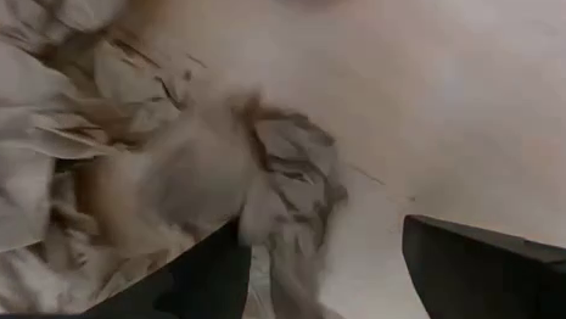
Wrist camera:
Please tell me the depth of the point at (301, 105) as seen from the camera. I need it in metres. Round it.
0.11
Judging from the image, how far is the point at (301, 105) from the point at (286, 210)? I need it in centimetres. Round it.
3
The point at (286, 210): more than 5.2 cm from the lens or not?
yes
